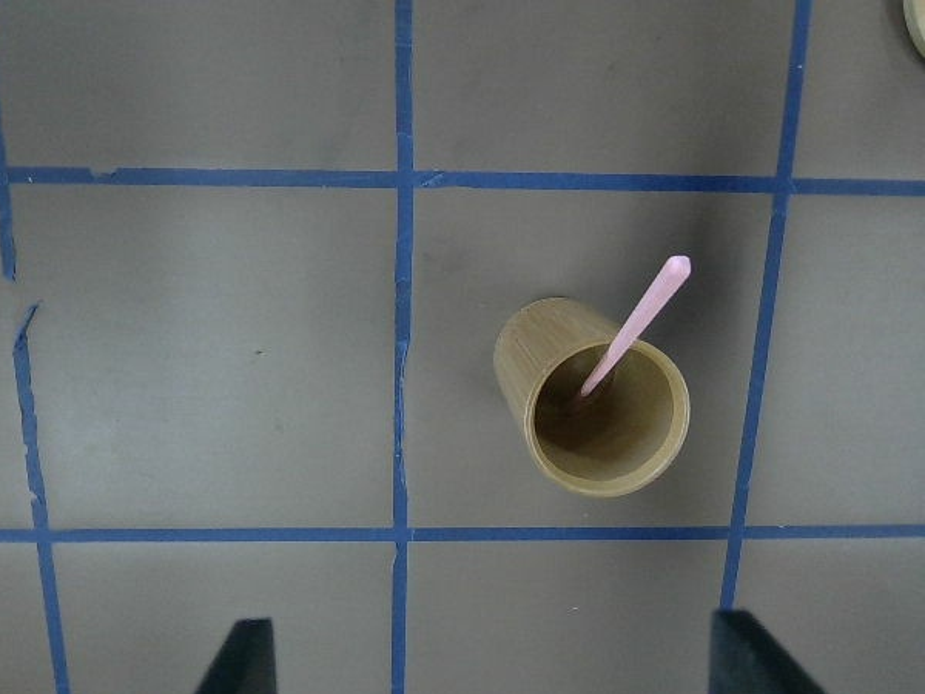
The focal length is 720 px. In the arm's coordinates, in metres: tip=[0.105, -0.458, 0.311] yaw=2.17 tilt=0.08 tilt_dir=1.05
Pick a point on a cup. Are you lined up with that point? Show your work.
Cup: pixel (602, 451)
Spot straight below the gripper: (436, 371)
Gap right in the image ~ 0.087 m
Gap up in the image ~ -0.032 m
Image right, in the arm's axes = (cos(yaw), sin(yaw)) = (cos(2.17), sin(2.17)) = (-0.564, 0.826)
Image up, in the arm's axes = (-sin(yaw), cos(yaw)) = (-0.826, -0.564)
Move = gap right * image right + gap up * image up = 0.087 * (-0.564, 0.826) + (-0.032) * (-0.826, -0.564) = (-0.023, 0.090) m
Target = tip + move = (0.105, -0.458) + (-0.023, 0.090) = (0.082, -0.368) m
Distance to move = sqrt((-0.023)**2 + 0.090**2) = 0.093 m
Lined up (within 0.02 m)? 0.093 >= 0.02, so no
